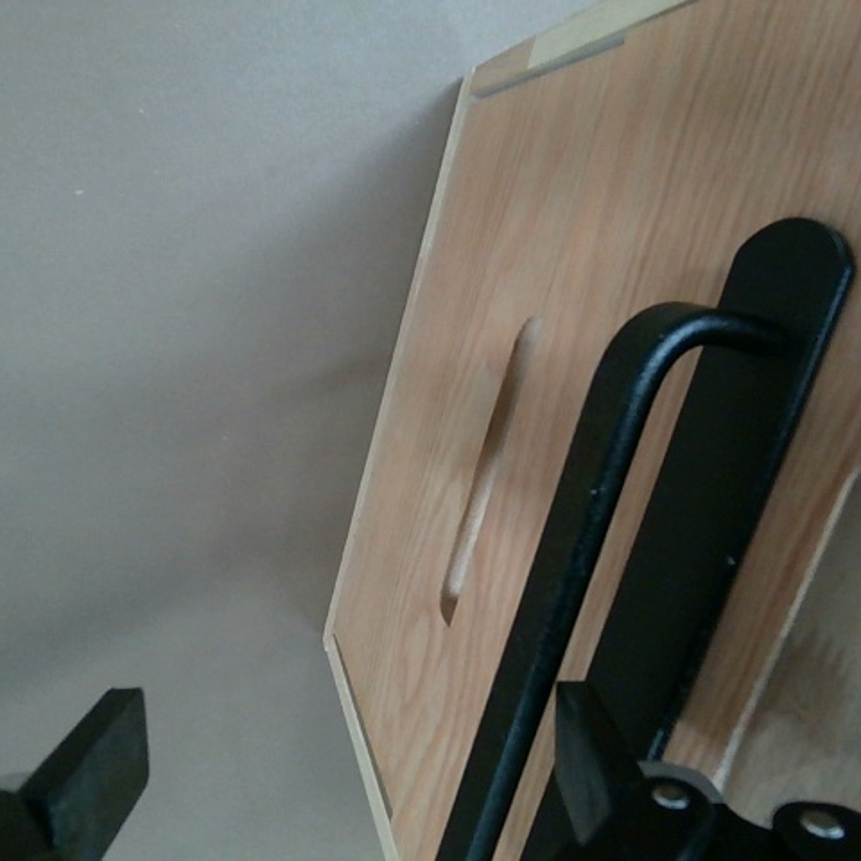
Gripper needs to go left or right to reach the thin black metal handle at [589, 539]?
The thin black metal handle at [589, 539] lies to the gripper's right.
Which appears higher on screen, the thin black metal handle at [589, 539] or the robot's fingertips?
In the shot, the thin black metal handle at [589, 539] appears higher than the robot's fingertips.
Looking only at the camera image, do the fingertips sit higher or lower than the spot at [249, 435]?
The fingertips are lower in the camera image.
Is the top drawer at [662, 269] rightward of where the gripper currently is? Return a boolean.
true
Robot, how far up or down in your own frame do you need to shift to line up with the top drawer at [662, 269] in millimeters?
According to the wrist camera, the top drawer at [662, 269] sits relative to the claw's center line at 93 mm up.
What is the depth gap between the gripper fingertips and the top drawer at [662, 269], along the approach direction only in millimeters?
Only counting the approach direction, the top drawer at [662, 269] is forward of the fingertip plane by 34 mm.
